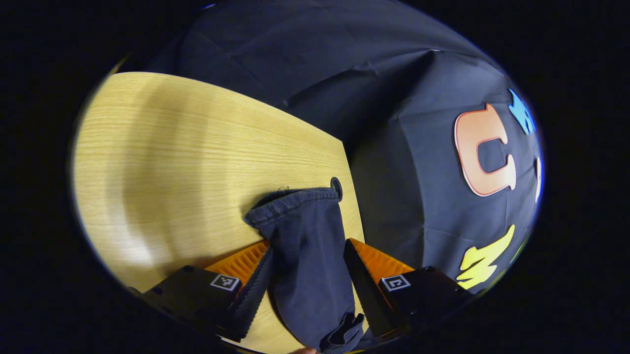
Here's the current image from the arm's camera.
### Distance between the spot at (270, 142) and the spot at (411, 110) please
Give it in centimetres. No need to be exact. Reply in plain English.
Estimated: 37 cm.

### The spot at (283, 280) and the spot at (317, 81): which one is nearer to the camera? Reply in plain English.
the spot at (283, 280)

### is the spot at (381, 234) further away than 16 cm from cam
yes

